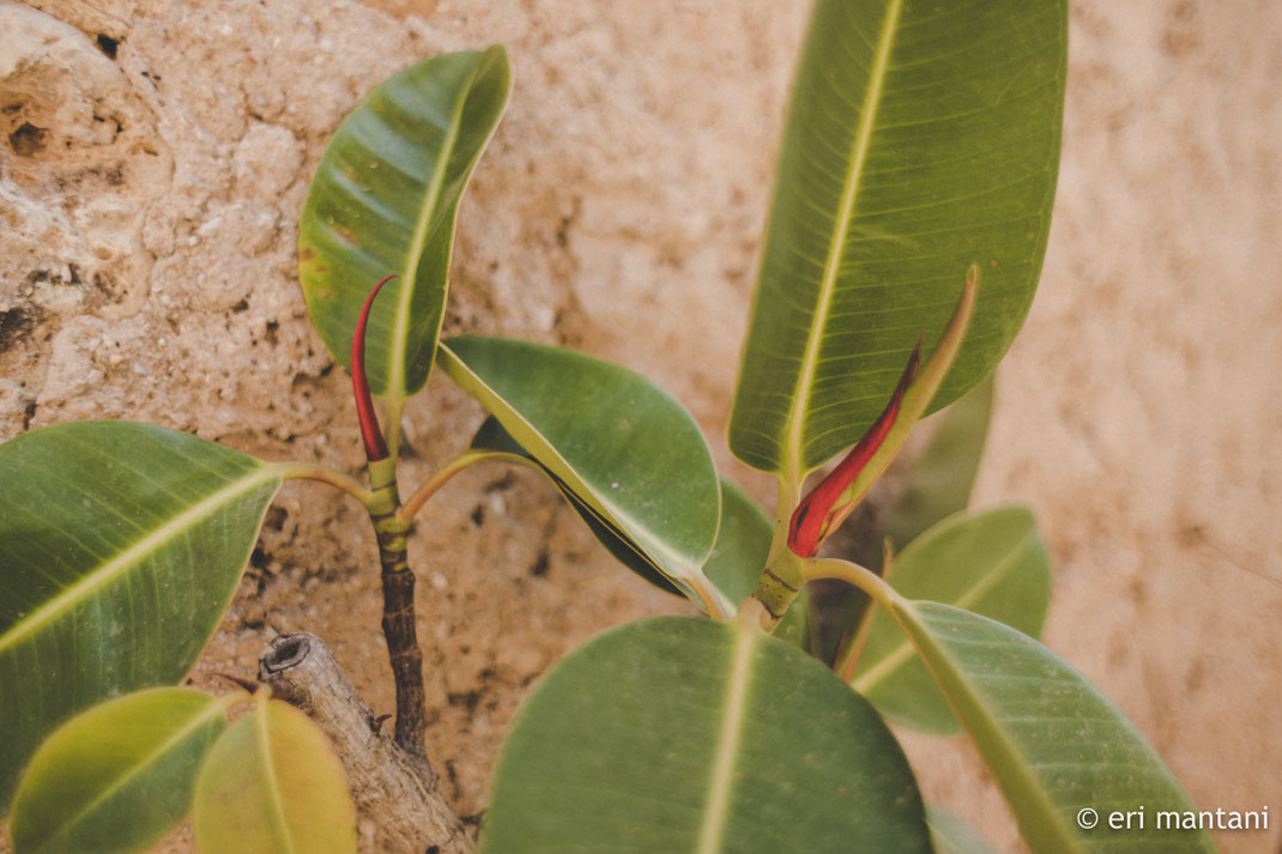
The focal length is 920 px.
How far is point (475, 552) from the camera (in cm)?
28.9
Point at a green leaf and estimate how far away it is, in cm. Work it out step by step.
Position in the image: (700, 751)
Opposite edges: (505, 747), (903, 763)
Size in the image = √((903 - 505)² + (763 - 747)²) = 398 px
Physical size ≈ 7.1 cm
Depth = focal length · physical size / size in the image = 920 · 7.1 / 398 = 16.4 cm
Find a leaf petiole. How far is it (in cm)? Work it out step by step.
Position in the image: (451, 473)
Opposite edges: (397, 512), (519, 454)
Size in the image = √((519 - 397)² + (512 - 454)²) = 135 px
Physical size ≈ 3.5 cm
Depth = focal length · physical size / size in the image = 920 · 3.5 / 135 = 23.9 cm
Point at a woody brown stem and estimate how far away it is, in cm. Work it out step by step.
Position in the image: (398, 604)
Opposite edges: (382, 460), (416, 752)
Size in the image = √((416 - 382)² + (752 - 460)²) = 294 px
Physical size ≈ 7.3 cm
Depth = focal length · physical size / size in the image = 920 · 7.3 / 294 = 22.8 cm
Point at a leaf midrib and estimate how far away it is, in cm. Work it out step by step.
Position in the image: (421, 242)
Opposite edges: (387, 394), (482, 55)
Size in the image = √((482 - 387)² + (394 - 55)²) = 352 px
Physical size ≈ 9.1 cm
Depth = focal length · physical size / size in the image = 920 · 9.1 / 352 = 23.8 cm
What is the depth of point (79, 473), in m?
0.204
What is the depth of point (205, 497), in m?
0.212
